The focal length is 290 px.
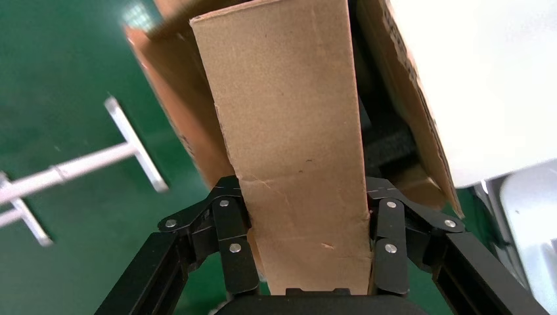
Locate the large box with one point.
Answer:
[410,117]

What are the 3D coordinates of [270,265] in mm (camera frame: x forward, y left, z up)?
(139, 4, -51)

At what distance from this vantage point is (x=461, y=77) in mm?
479

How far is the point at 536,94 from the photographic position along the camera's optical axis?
0.47 m

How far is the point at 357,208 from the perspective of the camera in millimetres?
123

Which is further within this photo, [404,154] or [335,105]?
[404,154]

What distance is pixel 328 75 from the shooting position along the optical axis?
104 millimetres

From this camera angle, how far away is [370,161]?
475mm

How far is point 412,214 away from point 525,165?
0.55 m

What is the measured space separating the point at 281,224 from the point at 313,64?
7.0cm

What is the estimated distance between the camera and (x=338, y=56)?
0.10 m

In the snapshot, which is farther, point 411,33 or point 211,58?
point 411,33

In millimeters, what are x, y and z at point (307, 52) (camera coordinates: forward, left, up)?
(102, -10, 39)

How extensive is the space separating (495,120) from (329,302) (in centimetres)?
57.0

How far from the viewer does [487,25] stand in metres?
0.45

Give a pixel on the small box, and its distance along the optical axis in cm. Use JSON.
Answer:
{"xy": [296, 130], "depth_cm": 11.3}

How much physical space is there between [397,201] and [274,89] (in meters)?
0.07

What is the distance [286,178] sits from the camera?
0.398 feet
